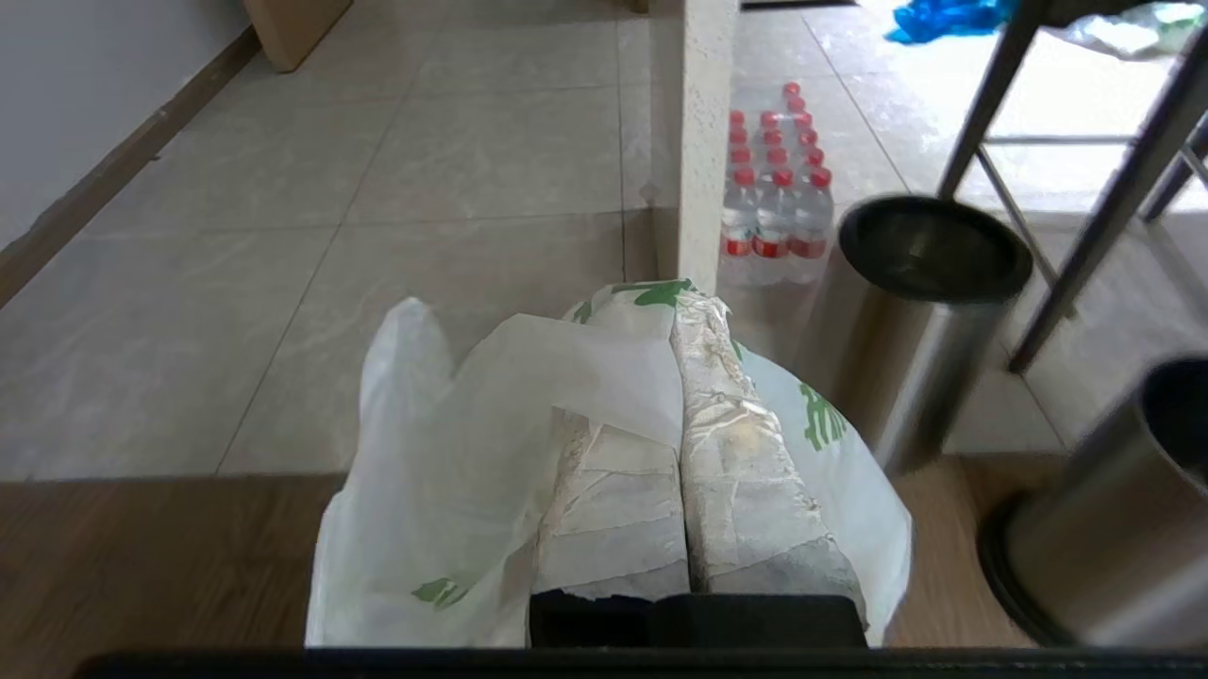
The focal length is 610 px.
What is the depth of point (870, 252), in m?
0.74
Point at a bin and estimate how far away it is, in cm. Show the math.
Location: (929, 267)
Edges: (822, 285), (980, 366)
Size in the image = sqrt((980 - 822)^2 + (366 - 285)^2) = 178 px
True size ≈ 19.8 cm
Depth = focal length * true size / size in the image = 610 * 19.8 / 178 = 67.9 cm
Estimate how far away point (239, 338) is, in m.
1.08
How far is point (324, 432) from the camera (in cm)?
92.8
